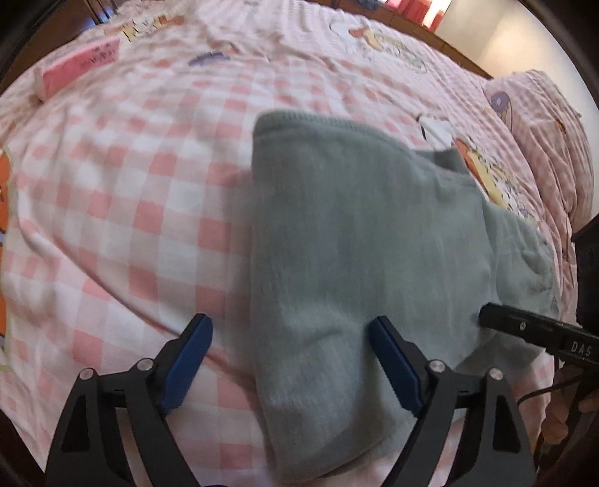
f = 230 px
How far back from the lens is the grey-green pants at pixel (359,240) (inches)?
around 4.0 in

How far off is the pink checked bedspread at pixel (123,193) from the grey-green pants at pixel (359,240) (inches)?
around 5.0 in

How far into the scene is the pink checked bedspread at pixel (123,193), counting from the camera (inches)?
around 3.9 in

